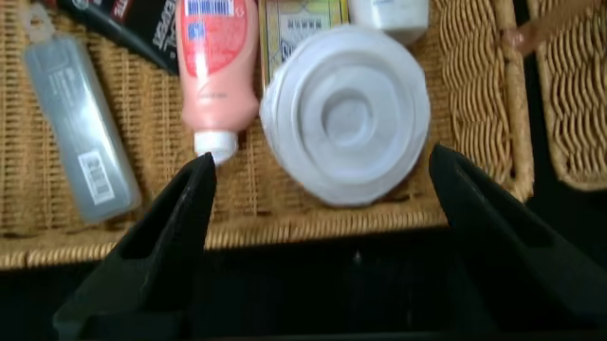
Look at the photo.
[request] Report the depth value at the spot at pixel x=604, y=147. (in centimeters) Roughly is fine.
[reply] 21 centimeters
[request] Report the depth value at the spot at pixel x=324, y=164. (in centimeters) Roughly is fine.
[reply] 18 centimeters
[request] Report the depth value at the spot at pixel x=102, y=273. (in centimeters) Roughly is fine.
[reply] 7 centimeters
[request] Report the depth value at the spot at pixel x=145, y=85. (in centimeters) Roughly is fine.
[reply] 22 centimeters
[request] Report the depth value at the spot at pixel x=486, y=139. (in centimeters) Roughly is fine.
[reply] 19 centimeters
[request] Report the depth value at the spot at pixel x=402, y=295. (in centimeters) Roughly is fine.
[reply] 22 centimeters
